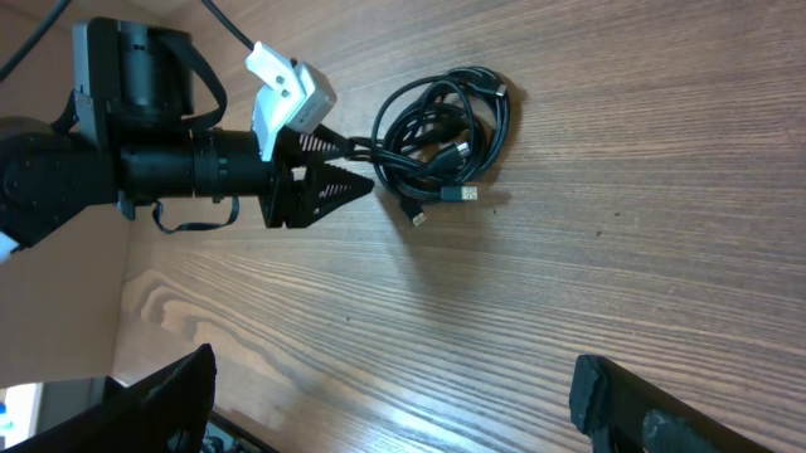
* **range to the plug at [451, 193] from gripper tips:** 28.4 cm.
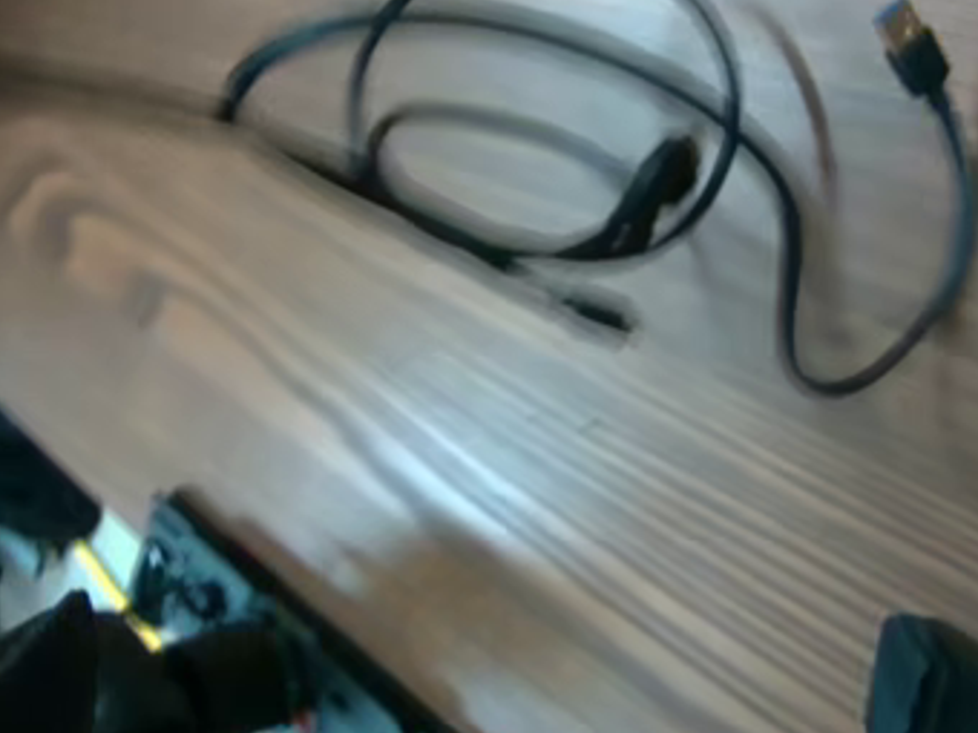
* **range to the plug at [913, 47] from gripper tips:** 29.8 cm.
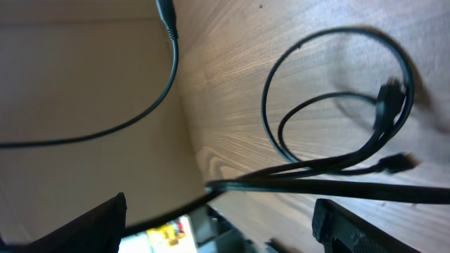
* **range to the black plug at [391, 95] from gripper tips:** 19.4 cm.
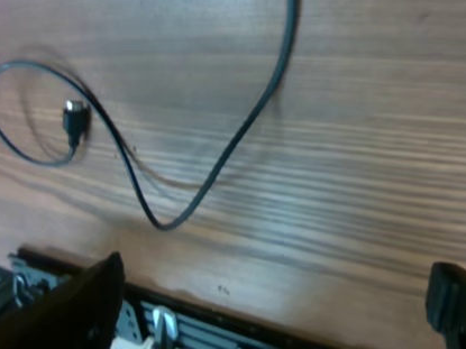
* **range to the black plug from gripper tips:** 33.1 cm.
